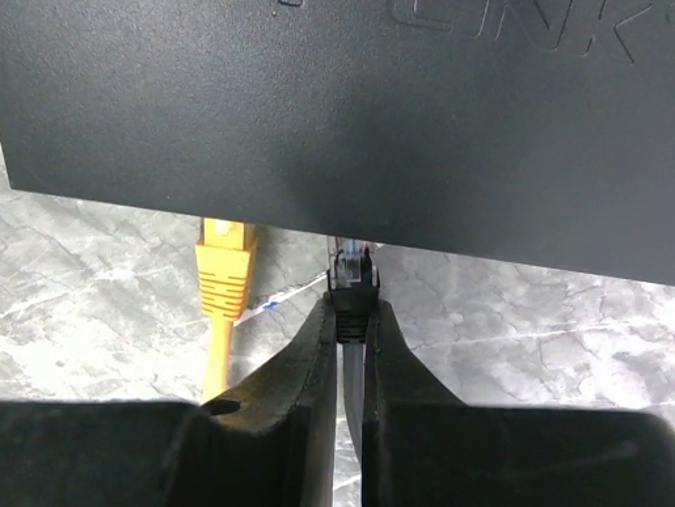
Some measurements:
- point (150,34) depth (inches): 3.7
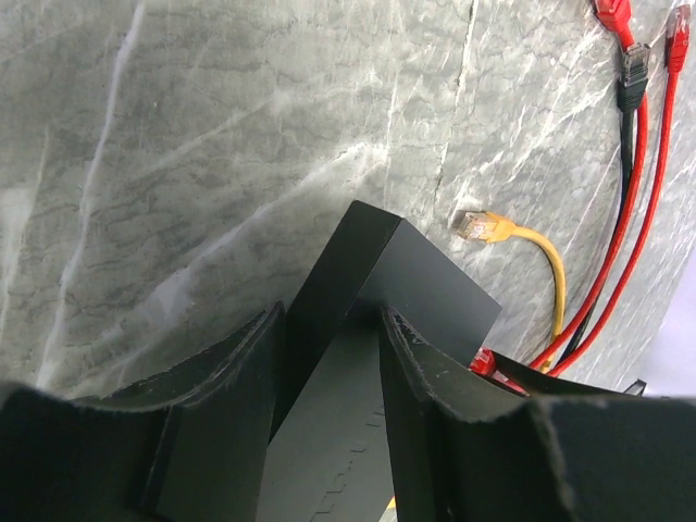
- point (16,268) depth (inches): 3.9
